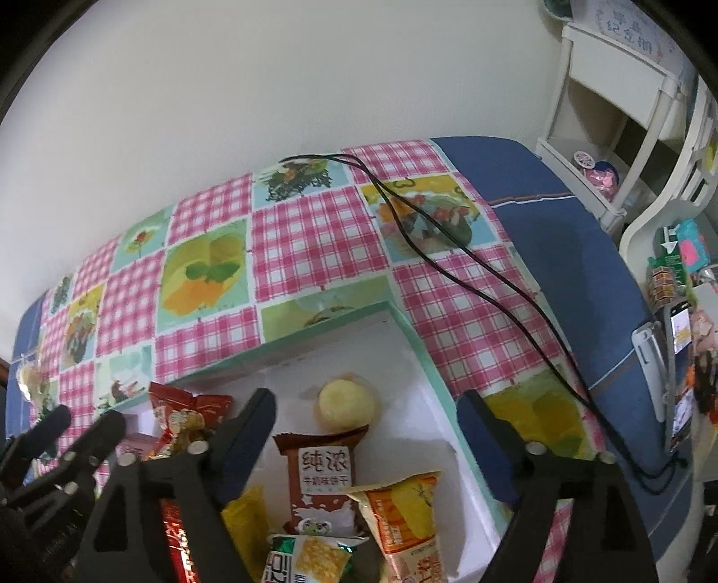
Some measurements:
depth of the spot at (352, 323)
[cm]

20

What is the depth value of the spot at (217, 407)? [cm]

18

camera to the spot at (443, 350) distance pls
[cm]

21

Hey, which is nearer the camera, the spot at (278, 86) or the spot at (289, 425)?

spot at (289, 425)

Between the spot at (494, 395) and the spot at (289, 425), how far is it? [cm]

15

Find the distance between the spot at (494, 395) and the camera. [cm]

19

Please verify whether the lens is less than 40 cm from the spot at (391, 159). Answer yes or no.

Yes.

